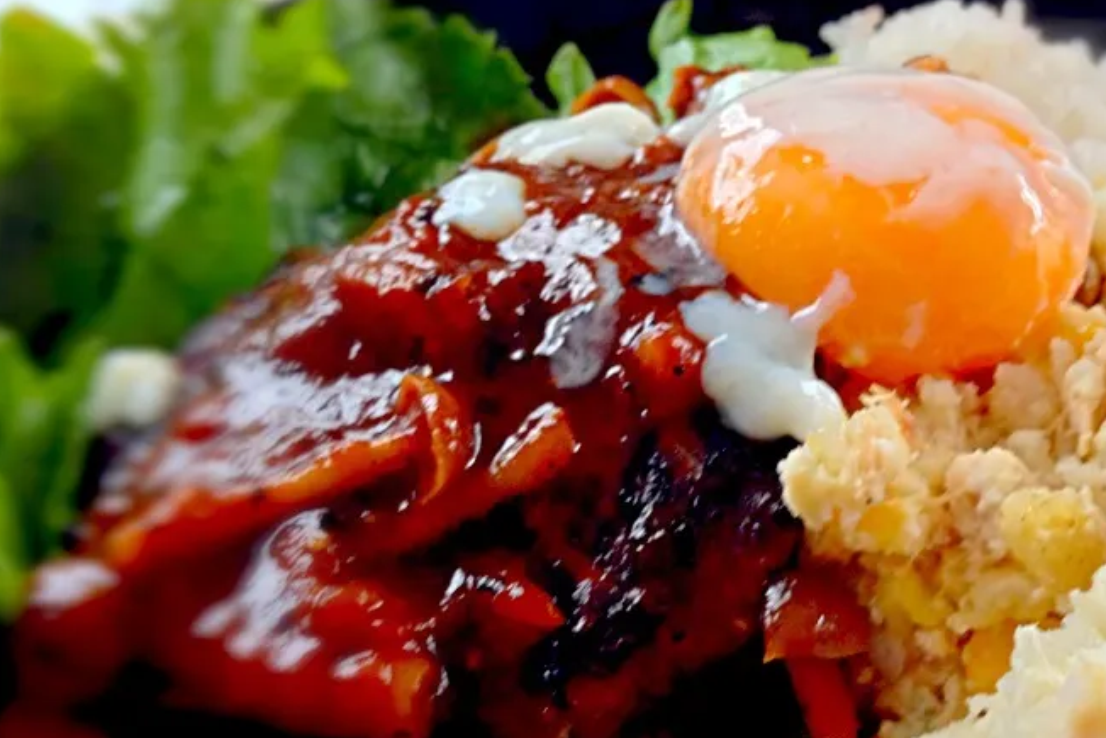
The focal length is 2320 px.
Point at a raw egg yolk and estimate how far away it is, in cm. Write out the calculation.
Position in the image: (894, 216)
Edges: (684, 158), (1081, 267)
Apparent size = √((1081 − 684)² + (267 − 158)²) = 412 px
Actual size ≈ 4.1 cm
Distance = focal length × actual size / apparent size = 2320 × 4.1 / 412 = 23.1 cm
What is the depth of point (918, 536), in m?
0.21
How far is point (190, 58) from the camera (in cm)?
26.1
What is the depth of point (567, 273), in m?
0.23
